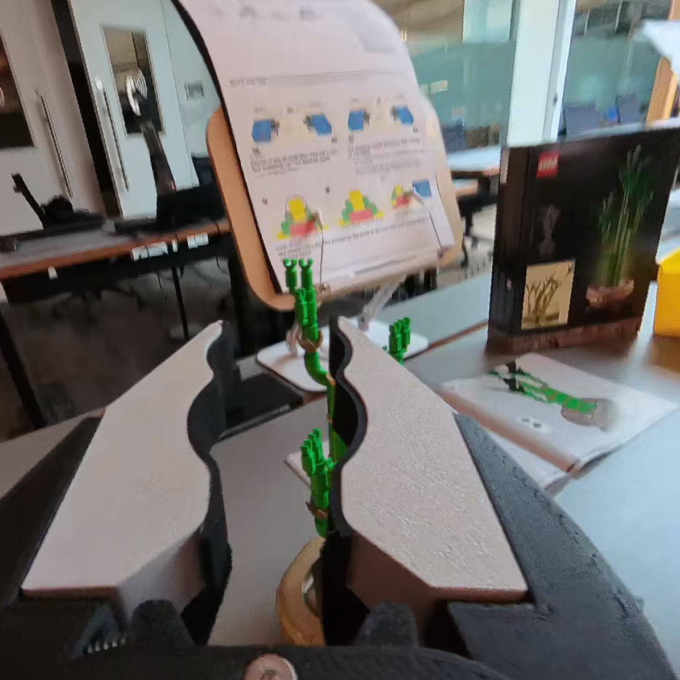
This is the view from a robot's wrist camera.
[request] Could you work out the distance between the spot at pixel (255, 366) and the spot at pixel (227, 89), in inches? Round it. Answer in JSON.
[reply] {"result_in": 14}
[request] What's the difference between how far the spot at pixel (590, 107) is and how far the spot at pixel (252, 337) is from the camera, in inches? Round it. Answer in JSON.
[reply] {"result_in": 91}
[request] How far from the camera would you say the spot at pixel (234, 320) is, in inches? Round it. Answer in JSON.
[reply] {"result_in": 115}
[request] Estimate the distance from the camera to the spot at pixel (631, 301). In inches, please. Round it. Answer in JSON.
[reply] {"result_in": 27}
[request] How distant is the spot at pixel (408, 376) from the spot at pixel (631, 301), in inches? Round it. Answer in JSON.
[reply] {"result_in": 27}
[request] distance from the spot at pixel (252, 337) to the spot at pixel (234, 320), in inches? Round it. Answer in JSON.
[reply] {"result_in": 26}
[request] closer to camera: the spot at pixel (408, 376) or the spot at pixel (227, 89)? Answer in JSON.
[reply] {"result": "spot at pixel (408, 376)"}
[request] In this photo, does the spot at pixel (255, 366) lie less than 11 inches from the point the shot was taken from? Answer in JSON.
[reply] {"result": false}
